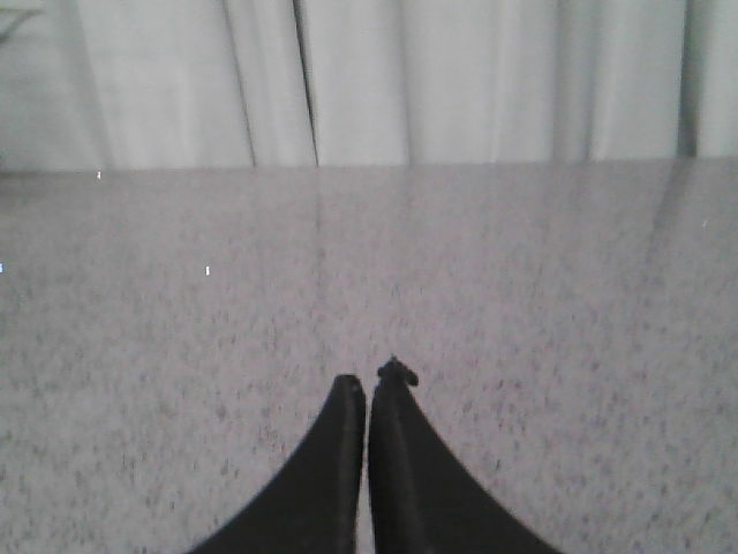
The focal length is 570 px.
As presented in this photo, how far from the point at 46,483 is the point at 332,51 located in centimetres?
46.8

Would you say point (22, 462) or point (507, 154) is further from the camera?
point (507, 154)

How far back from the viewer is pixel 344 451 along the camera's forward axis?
83mm

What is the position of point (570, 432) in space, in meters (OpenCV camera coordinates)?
(0.084, 0.074, 0.239)

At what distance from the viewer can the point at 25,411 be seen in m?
0.262

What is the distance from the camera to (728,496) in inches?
8.16

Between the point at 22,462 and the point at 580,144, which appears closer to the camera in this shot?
the point at 22,462

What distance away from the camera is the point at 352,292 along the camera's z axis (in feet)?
1.165

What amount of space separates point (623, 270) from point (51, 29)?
0.566 meters

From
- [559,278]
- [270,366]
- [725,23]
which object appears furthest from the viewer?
[725,23]

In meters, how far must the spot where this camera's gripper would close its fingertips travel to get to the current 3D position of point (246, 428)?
0.147

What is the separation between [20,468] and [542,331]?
251 mm

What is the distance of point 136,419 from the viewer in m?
0.255

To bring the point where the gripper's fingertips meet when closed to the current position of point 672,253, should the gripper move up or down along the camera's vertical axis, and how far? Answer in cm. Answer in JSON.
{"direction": "up", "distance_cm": 3.4}

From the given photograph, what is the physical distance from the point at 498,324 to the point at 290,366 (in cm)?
11.7

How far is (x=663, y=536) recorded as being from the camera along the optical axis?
0.633ft

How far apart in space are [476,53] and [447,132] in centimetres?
8.5

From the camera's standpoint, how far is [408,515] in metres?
0.068

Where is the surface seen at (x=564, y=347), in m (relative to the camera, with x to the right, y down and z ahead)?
(0.100, 0.048, 0.294)

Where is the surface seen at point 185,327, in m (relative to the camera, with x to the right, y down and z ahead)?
(-0.105, 0.042, 0.324)

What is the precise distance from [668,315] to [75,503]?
0.991ft

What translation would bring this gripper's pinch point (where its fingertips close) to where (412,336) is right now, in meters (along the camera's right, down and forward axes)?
(0.023, 0.012, 0.191)

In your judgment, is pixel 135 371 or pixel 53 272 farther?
pixel 53 272

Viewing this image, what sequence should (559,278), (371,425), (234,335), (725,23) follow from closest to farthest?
(371,425) → (234,335) → (559,278) → (725,23)

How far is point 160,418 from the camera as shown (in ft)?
0.836

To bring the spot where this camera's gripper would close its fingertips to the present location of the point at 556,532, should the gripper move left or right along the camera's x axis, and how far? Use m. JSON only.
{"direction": "right", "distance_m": 0.064}

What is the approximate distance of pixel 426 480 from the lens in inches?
3.01
